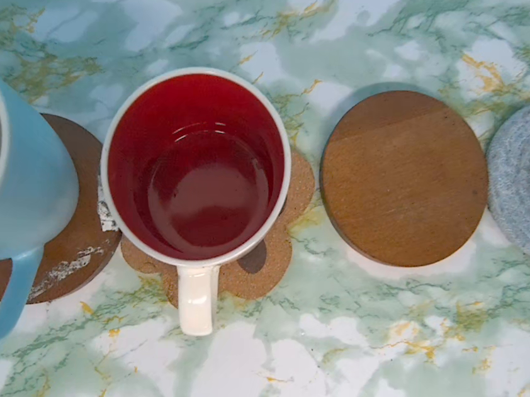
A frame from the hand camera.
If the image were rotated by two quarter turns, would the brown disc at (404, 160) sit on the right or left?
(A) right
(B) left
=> (B) left
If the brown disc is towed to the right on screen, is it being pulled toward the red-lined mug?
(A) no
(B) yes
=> (A) no
